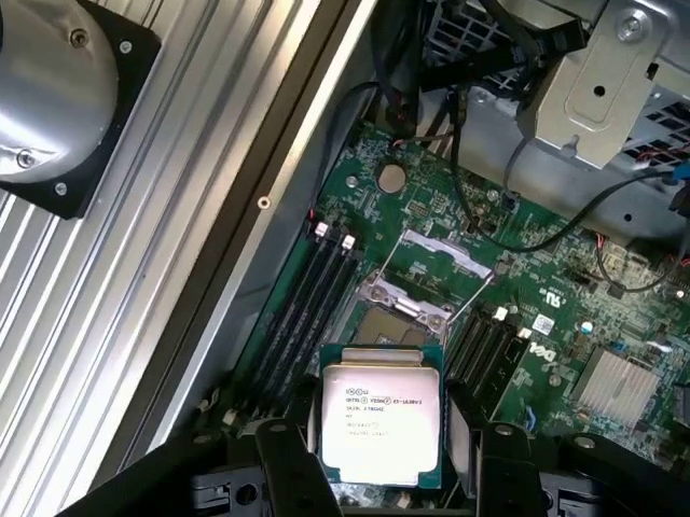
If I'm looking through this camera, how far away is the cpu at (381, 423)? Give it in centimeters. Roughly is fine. It's roughly 14 centimeters from the lens.
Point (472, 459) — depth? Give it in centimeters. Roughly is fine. It's 11 centimeters away.
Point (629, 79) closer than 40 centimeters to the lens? Yes
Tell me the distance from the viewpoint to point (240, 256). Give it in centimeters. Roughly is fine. Maybe 16 centimeters.
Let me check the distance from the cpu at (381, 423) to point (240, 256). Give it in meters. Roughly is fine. Estimated: 0.08 meters.
